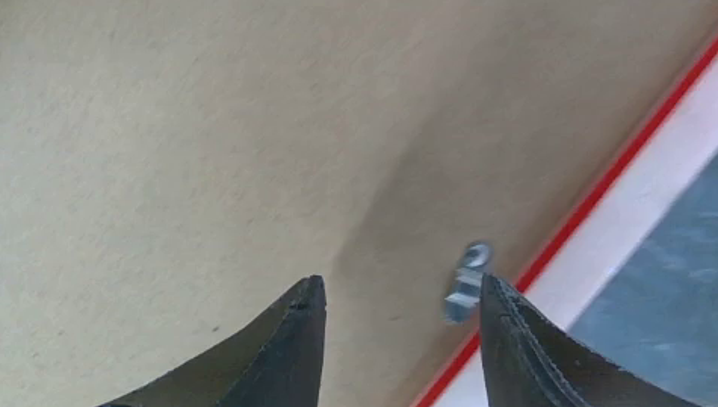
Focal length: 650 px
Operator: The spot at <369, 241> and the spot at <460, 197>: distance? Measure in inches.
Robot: 1
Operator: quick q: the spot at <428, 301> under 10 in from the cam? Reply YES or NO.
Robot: YES.
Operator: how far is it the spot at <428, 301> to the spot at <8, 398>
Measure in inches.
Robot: 4
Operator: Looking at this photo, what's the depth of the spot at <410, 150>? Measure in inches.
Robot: 6
